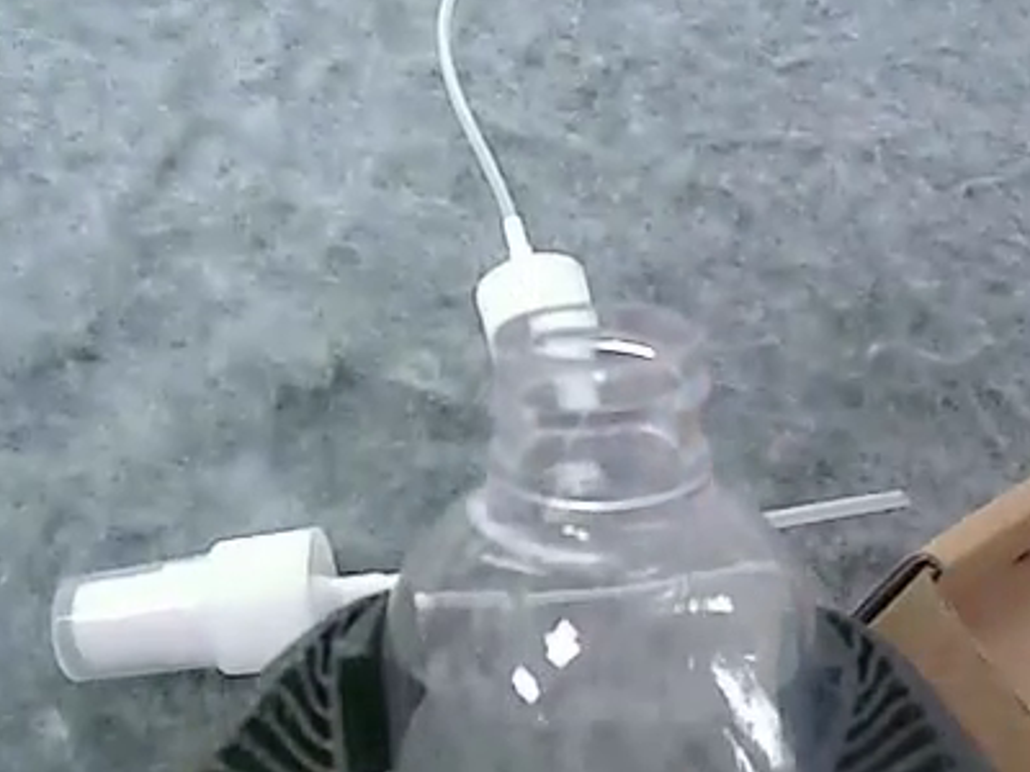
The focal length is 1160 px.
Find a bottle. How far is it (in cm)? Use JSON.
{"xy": [598, 624], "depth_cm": 12.1}
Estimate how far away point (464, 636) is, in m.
0.12
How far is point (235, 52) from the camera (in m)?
0.32
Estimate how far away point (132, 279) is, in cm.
27.6
